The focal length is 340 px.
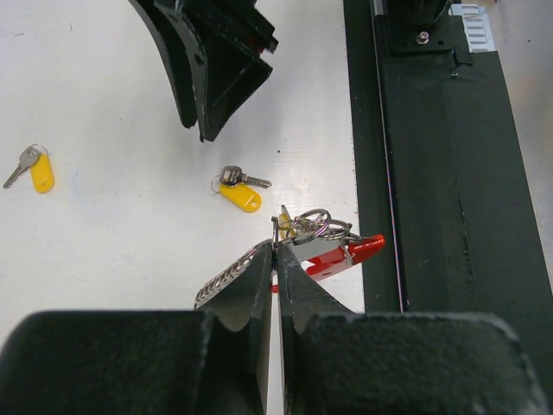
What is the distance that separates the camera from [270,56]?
15.53 inches

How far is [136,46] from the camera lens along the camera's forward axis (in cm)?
41.0

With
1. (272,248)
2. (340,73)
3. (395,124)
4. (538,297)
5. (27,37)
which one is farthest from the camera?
(27,37)

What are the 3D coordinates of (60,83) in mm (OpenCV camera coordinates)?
(-260, -155, 400)

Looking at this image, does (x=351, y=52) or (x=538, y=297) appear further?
(x=351, y=52)

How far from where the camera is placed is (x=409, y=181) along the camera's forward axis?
13.35 inches

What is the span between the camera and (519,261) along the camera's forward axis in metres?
0.31

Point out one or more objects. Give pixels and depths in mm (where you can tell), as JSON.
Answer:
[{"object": "black base strip", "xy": [432, 173], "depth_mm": 340}, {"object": "grey chain strap", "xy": [226, 278]}, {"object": "keyring", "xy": [333, 246]}]

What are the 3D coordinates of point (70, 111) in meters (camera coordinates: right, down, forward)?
(-0.241, -0.117, 0.388)

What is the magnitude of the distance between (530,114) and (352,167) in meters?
0.20

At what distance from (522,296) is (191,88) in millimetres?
341

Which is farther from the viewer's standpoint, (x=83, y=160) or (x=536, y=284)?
(x=83, y=160)

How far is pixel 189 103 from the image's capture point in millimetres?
286

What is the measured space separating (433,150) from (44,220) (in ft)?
1.35

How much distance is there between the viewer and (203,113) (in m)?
0.27

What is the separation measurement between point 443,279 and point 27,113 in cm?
48.5

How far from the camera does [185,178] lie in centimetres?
35.6

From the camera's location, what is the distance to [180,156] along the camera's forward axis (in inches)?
14.30
